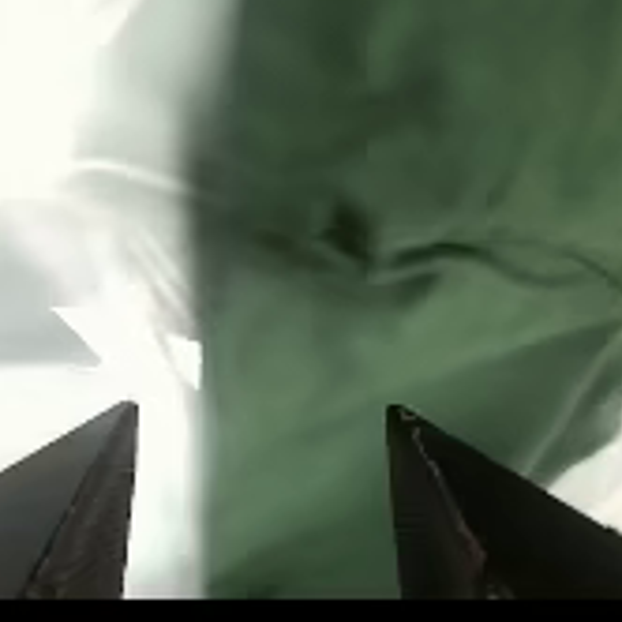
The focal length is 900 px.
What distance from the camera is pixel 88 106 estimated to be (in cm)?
15.4

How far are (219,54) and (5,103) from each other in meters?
0.038

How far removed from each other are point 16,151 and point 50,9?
26 millimetres

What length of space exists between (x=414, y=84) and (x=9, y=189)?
8.4 centimetres

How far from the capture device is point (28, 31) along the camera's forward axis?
0.461 feet

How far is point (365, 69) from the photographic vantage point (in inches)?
6.94

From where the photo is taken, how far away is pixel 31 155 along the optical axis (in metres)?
0.154

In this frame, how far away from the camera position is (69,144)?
0.156m

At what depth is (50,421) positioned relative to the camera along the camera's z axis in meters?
0.194

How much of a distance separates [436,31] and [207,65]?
0.049 meters

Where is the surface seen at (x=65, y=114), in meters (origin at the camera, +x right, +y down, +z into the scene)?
(-0.042, -0.034, 0.153)

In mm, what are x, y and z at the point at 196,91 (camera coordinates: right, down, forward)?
(-21, -40, 162)

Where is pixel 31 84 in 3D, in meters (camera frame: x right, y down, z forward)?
(-0.046, -0.037, 0.146)

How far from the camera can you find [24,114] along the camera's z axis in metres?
0.149

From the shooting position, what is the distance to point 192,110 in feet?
0.539

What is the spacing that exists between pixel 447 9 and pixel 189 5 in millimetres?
55

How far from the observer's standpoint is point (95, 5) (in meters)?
0.143
